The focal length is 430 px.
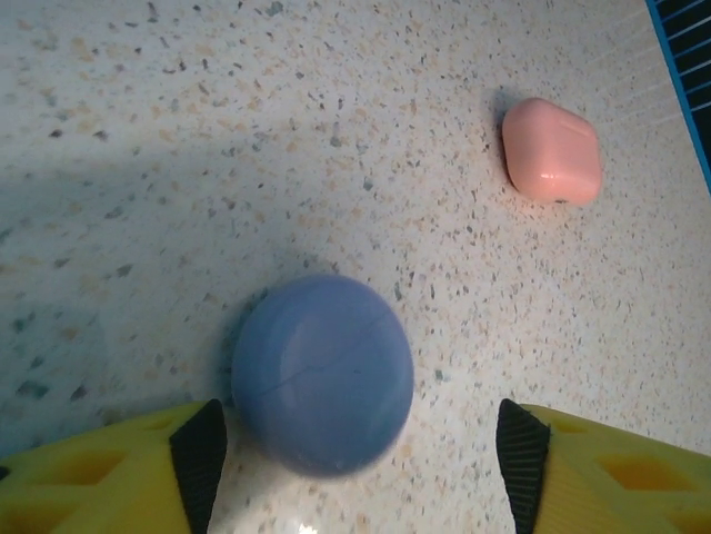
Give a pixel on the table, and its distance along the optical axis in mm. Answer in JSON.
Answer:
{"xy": [133, 132], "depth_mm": 101}

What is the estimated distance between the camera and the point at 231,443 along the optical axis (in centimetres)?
10.2

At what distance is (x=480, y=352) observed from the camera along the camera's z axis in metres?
0.161

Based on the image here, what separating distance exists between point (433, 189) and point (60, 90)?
0.116 meters

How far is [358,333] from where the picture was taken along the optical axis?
10.6 cm

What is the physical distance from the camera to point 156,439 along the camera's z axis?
0.074 metres

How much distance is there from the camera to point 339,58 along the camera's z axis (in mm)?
145

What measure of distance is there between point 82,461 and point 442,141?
15.1cm

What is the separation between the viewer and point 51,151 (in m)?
0.091

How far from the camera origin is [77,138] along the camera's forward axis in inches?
3.71

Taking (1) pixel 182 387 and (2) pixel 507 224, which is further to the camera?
(2) pixel 507 224

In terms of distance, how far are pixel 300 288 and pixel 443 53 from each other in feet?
0.432

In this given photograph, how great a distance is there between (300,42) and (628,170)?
0.797 feet

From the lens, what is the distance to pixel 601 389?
0.689ft

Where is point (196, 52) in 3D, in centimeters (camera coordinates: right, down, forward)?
(-4.2, -5.7, 11.4)

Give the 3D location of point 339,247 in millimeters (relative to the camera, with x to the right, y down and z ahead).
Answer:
(-5, -6, 131)

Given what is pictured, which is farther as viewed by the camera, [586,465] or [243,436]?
[243,436]

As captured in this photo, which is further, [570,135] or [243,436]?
[570,135]
